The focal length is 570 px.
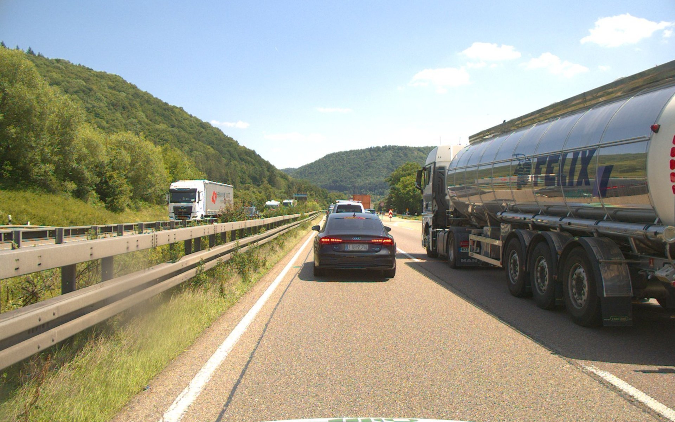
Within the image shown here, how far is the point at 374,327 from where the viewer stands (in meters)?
7.43

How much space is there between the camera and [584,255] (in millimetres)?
7729

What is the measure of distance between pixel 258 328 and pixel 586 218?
198 inches

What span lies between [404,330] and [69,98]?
52706 millimetres

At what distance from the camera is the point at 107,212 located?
6298 centimetres

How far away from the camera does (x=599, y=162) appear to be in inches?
298

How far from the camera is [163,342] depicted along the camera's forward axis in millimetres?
5818

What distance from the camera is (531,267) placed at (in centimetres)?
961

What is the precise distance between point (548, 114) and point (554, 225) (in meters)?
2.73

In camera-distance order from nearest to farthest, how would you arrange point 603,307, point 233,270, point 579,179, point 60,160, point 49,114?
1. point 603,307
2. point 579,179
3. point 233,270
4. point 49,114
5. point 60,160

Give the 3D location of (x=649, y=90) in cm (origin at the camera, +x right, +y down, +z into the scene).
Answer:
(391, -141, 723)

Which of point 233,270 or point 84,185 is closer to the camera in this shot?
point 233,270

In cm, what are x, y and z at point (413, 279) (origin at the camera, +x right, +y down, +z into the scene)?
(156, 153, 1260)

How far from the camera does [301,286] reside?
444 inches

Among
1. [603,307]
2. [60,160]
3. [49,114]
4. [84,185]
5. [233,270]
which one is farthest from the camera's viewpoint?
[84,185]

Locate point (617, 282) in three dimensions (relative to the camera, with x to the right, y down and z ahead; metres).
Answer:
(3.31, 0.86, 6.83)

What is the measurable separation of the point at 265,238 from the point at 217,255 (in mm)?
7919

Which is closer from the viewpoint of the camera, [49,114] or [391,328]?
[391,328]

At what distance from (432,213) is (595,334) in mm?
11636

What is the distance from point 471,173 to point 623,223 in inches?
282

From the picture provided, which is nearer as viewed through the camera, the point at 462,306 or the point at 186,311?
the point at 186,311

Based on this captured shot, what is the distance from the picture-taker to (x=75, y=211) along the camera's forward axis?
168ft

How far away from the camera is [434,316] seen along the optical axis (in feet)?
27.2
